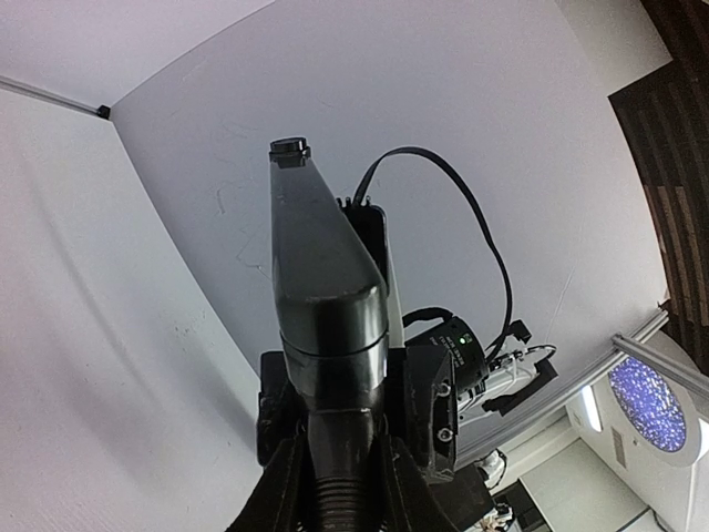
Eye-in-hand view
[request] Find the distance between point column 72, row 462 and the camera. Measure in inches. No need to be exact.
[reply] 9 inches
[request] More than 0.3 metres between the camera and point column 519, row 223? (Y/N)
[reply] Y
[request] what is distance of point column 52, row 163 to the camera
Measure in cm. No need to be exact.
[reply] 38 centimetres
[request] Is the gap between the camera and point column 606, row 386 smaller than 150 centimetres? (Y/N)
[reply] N
